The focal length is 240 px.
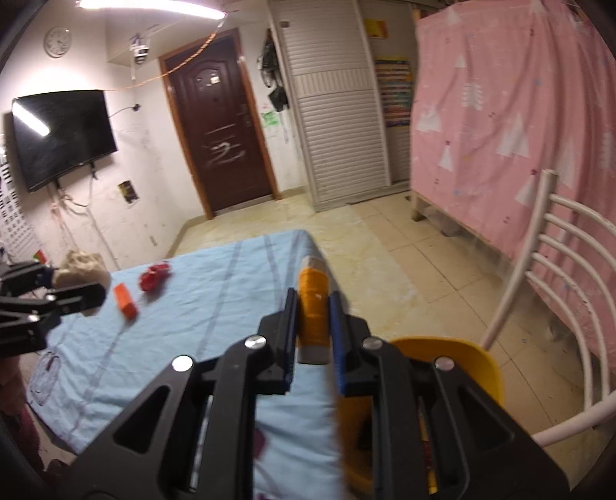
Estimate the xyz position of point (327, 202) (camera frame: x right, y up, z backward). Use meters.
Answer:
(0.132, 0.359, -2.084)

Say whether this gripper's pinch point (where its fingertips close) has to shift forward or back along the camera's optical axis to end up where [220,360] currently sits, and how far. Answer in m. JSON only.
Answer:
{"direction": "back", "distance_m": 0.060}

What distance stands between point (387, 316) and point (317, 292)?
105.7 centimetres

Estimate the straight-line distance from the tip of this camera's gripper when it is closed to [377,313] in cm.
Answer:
104.8

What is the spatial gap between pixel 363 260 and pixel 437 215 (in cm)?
62.7

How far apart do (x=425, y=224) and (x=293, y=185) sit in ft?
4.953

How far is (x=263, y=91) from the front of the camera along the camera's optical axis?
1983mm

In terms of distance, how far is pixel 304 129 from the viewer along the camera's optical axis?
1730mm

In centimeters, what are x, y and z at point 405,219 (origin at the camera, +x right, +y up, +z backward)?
(71.8, 17.5, -172.3)

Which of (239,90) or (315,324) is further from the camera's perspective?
(239,90)

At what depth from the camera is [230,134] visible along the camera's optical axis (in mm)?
2209

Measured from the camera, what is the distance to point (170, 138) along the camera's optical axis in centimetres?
200.0

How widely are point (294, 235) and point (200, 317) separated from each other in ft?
0.612

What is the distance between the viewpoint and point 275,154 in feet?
7.738

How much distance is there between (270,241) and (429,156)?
4.300 feet

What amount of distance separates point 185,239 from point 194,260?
221.1cm

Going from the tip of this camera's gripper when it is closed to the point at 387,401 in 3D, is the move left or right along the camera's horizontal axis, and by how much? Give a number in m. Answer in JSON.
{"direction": "right", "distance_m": 0.019}

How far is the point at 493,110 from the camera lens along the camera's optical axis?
0.743 m

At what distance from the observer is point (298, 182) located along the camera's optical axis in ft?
8.449

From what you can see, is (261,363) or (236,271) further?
(236,271)

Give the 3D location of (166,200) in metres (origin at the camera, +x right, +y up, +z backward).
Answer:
(-1.520, 0.440, -2.124)

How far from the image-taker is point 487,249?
97.6 cm

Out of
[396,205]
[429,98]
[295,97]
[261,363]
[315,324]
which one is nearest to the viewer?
[261,363]

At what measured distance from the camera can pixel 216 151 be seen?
2256 mm

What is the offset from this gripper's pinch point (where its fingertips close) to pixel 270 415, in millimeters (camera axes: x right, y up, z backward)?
(-33, -95, -14)

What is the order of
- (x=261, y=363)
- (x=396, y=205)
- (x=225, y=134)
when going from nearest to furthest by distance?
(x=261, y=363) < (x=396, y=205) < (x=225, y=134)

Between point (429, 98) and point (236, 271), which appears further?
point (429, 98)
